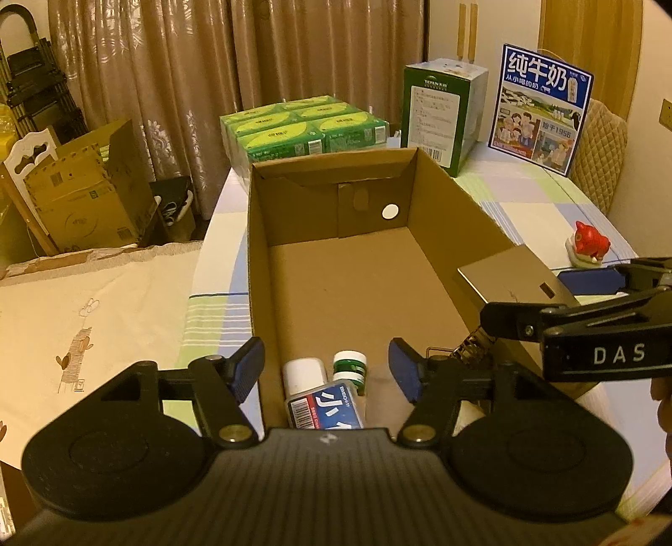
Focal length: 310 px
Please report the distance between the lens and point (151, 226). [centimetres] Tell me briefly.
Answer:
110.2 centimetres.
Depth check: which is nearer the camera, the blue milk carton @ (542, 109) or the green-capped bottle @ (349, 365)? Answer in a sentence.
Answer:
That would be the green-capped bottle.
is the white bottle @ (304, 376) more distant from the lens than the blue floss-pick case @ (325, 410)
(Y/N)
Answer:
Y
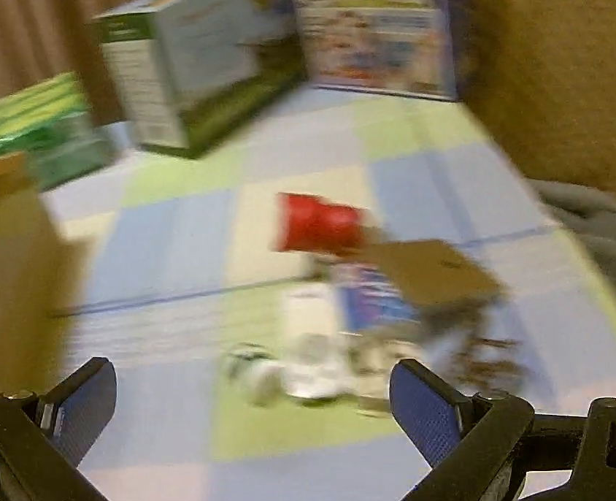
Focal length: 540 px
Please report the distance between the lens and point (168, 383). [centimetres] Tell me briefly.
Answer:
40.2 centimetres.
Depth check: which is nearer the camera, point (478, 165) or point (421, 464)? Answer in a sentence.
Answer:
That would be point (421, 464).
is point (440, 245) more distant from the lens than the checked tablecloth @ (182, 242)
(Y/N)
Answer:
N
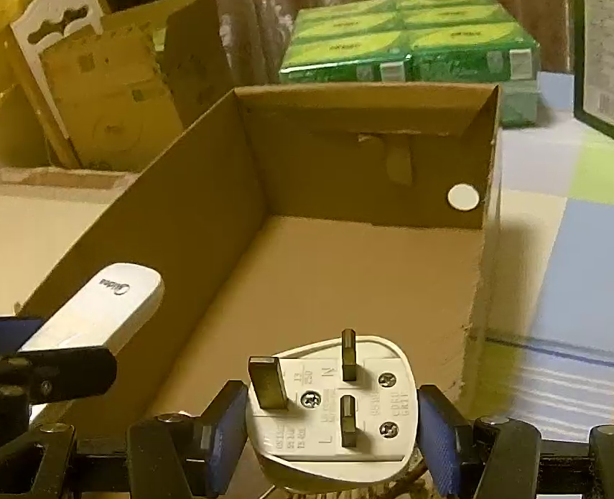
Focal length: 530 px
Please report the distance between the lens and point (263, 247). [centimetres] Tell me briefly.
Answer:
45.8 centimetres.
Depth check: which is nearer the camera, point (156, 149) or point (494, 268)? Answer in a sentence.
Answer:
That would be point (494, 268).
is point (504, 197) more distant from the lens than point (26, 75)
(Y/N)
Answer:
N
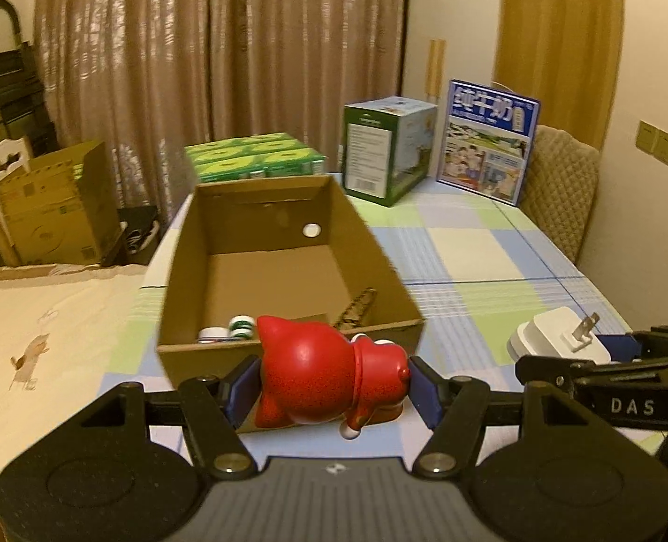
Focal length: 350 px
Please report the distance between the lens and the open cardboard box @ (282, 284). [centimetres] Tell me briefly.
Answer:
51.2 centimetres.
Depth check: which is nearer the camera, point (81, 333) or point (395, 53)? Answer in a sentence.
Answer:
That would be point (81, 333).
is the blue milk carton box @ (485, 141) more distant from the lens than point (406, 419)
(Y/N)
Answer:
Y
